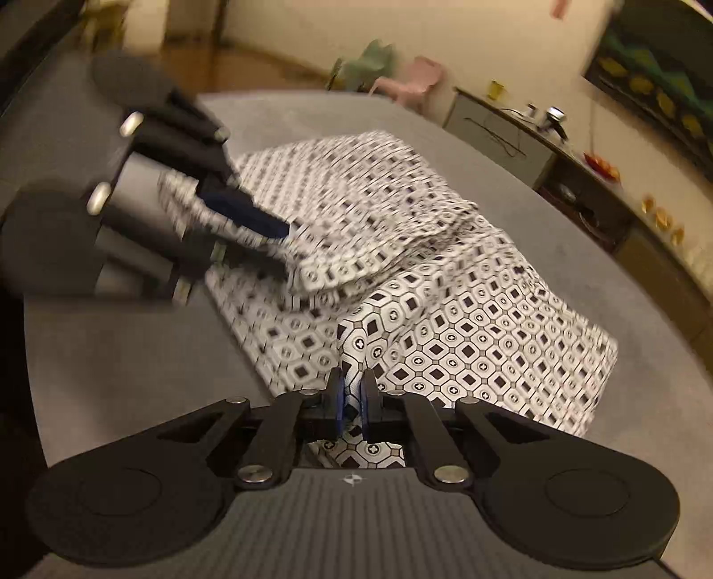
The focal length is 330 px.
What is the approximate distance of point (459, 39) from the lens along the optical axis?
1.578 m

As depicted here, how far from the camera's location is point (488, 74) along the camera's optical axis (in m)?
1.579

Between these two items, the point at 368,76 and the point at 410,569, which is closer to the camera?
the point at 410,569

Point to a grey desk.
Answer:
[134, 356]

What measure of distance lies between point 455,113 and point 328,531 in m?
1.918

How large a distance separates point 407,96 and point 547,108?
0.868 meters

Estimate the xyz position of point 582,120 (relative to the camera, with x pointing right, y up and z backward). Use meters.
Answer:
(1.208, 1.007, -1.310)

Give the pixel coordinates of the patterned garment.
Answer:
[467, 320]

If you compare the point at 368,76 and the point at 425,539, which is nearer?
the point at 425,539

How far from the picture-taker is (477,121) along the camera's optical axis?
147.6cm

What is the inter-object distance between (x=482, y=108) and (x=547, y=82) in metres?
0.493

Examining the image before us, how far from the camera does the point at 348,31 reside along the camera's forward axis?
210.8 cm

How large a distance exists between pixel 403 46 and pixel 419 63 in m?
0.250

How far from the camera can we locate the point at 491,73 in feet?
5.135

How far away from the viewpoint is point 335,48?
7.485ft

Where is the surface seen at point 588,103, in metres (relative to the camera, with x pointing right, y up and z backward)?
(1.226, 1.083, -1.236)

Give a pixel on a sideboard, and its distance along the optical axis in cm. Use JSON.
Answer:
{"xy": [580, 179], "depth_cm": 134.0}

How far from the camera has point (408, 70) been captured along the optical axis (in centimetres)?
194.9

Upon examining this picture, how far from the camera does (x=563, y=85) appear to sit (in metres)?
1.283

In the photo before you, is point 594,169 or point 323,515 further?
point 594,169
